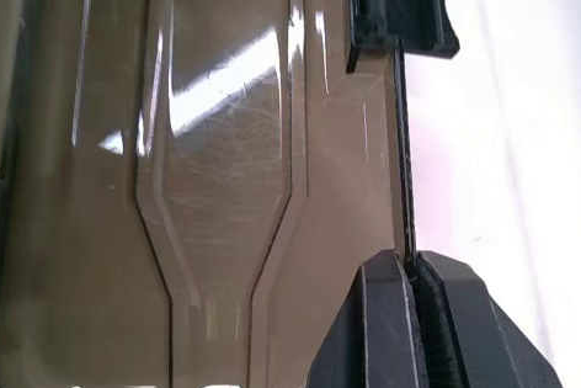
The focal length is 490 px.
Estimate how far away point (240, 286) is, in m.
0.116
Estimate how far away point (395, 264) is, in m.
0.087
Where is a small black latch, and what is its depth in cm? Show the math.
Location: (399, 0)
Edge pixels: (352, 7), (444, 7)
Span in pixels = 444 - 352 = 92 px
Real span: about 2.2 cm
Distance from the camera = focal length * real span / span in pixels = 490 * 2.2 / 92 = 11.7 cm
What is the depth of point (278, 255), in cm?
12.0
